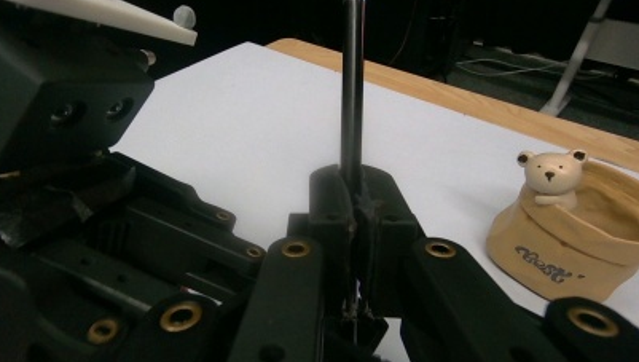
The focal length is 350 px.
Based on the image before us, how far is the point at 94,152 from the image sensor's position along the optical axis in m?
0.119

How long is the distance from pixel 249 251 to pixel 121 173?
51 mm

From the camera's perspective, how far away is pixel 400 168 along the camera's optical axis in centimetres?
35.6

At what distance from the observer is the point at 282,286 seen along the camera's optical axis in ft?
0.194

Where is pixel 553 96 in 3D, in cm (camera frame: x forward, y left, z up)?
(150.4, -101.3, 36.6)

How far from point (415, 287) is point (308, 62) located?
0.522 meters

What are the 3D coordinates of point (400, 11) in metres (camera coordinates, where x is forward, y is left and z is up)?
(1.468, -0.344, 0.717)

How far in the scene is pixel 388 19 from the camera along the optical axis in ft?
4.915

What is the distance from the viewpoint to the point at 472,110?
470mm

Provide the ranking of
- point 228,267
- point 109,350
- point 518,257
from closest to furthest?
1. point 109,350
2. point 228,267
3. point 518,257

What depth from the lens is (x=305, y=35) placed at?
1532 mm

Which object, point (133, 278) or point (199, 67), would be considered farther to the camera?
point (199, 67)

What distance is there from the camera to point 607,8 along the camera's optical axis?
1.292 m

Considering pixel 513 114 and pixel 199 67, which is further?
pixel 199 67

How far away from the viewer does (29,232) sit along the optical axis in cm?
8.3

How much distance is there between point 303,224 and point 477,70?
2.066 meters

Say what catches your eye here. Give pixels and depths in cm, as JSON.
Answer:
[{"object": "tan fabric pouch", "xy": [582, 246], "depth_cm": 20.5}, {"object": "thin dark pen", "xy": [354, 85], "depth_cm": 9.4}]

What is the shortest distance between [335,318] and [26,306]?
0.063 metres
